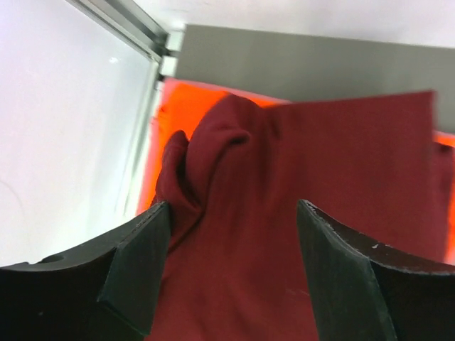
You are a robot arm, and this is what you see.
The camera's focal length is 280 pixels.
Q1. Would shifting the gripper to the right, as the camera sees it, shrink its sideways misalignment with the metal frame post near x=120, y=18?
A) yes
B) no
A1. B

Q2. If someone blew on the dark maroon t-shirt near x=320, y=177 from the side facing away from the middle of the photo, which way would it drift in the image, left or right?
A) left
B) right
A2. A

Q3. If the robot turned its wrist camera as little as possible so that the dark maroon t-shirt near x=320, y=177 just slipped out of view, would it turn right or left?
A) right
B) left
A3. B

